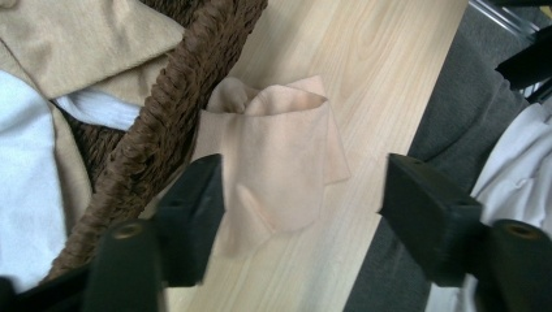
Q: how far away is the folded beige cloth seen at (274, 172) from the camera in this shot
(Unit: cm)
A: 20.6
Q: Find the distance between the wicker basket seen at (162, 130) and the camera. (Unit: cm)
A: 8.8
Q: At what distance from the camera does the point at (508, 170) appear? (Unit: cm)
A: 29.8
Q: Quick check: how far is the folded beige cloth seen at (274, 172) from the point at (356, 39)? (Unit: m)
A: 0.128
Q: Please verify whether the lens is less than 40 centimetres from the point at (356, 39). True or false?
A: True
